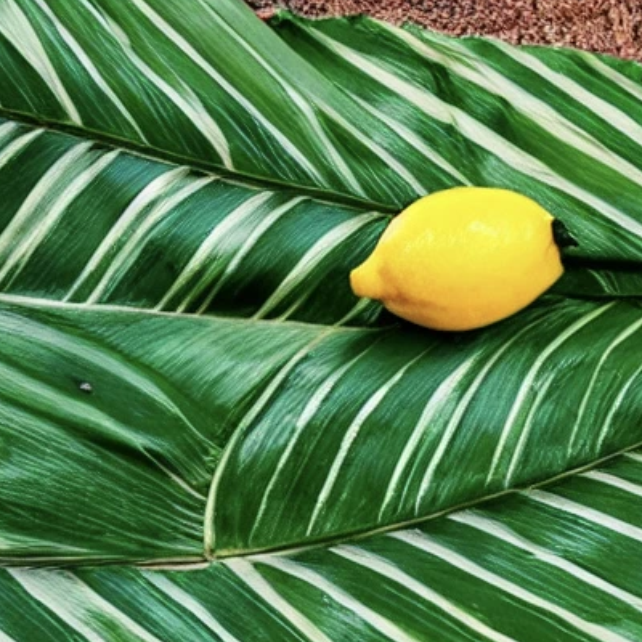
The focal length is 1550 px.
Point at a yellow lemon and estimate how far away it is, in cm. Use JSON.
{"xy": [464, 259], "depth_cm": 62.4}
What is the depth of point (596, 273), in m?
0.68
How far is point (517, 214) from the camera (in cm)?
63.1
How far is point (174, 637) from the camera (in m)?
0.65
